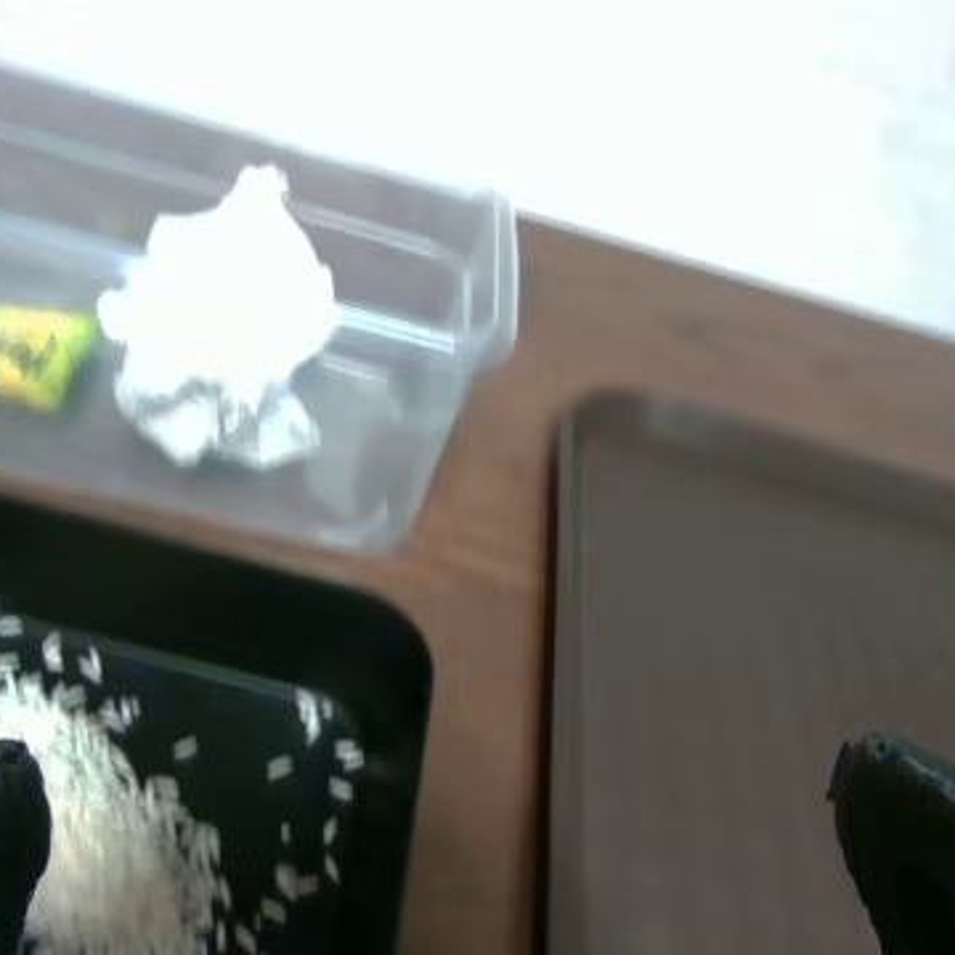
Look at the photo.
The gripper's remaining advance to be level with the brown tray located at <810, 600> is 9 inches.
Relative to my fingers, the brown tray is on my right.
Expressed in the hand's own frame, the displacement to the white tissue located at <221, 314> is 2 inches to the left, 0 inches up and 6 inches forward.
